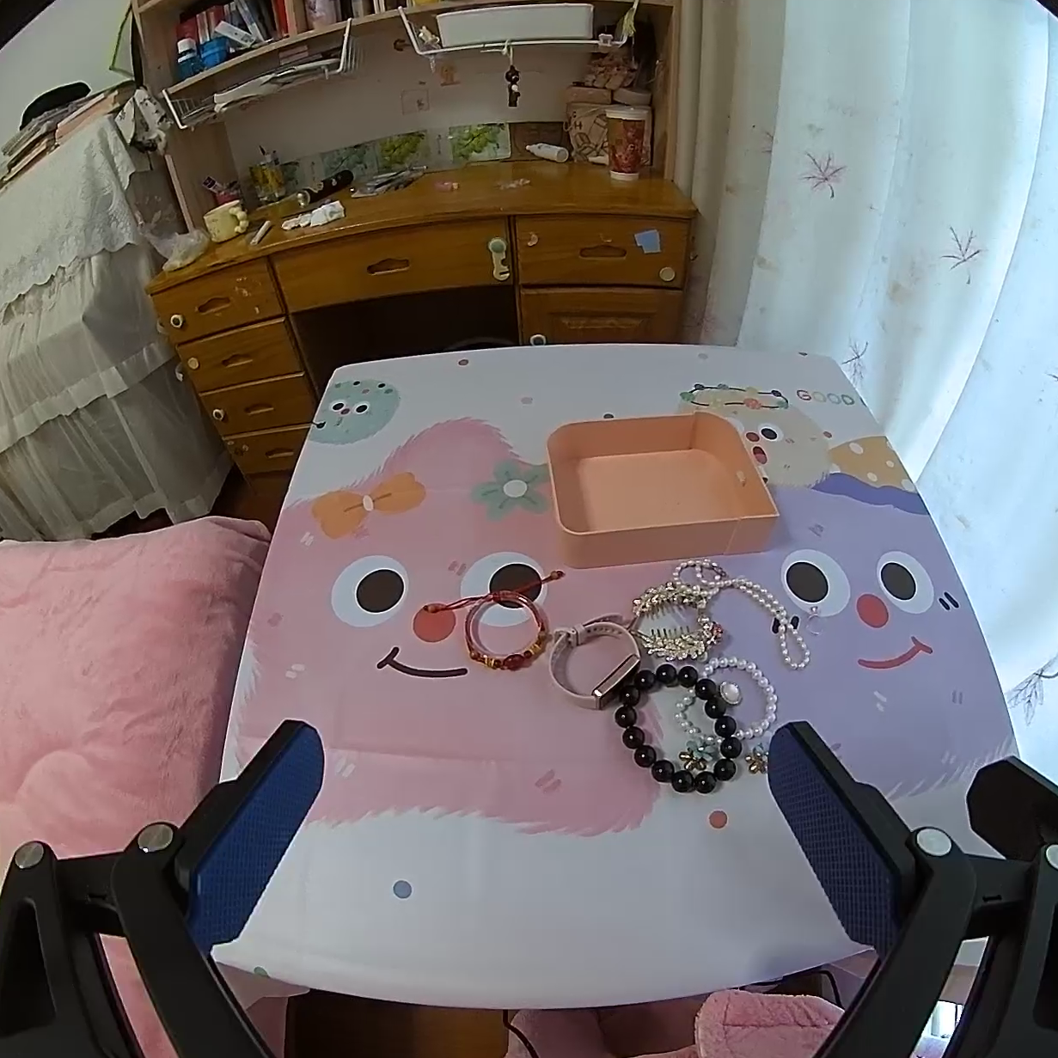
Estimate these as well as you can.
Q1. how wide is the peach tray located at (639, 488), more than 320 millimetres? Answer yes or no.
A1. no

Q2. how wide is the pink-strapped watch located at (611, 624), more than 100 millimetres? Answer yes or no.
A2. no

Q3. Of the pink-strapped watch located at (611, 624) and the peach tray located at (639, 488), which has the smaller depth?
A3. the pink-strapped watch

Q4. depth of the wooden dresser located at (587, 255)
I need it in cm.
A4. 88 centimetres

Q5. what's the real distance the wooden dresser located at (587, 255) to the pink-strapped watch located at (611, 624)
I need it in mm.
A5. 817 millimetres

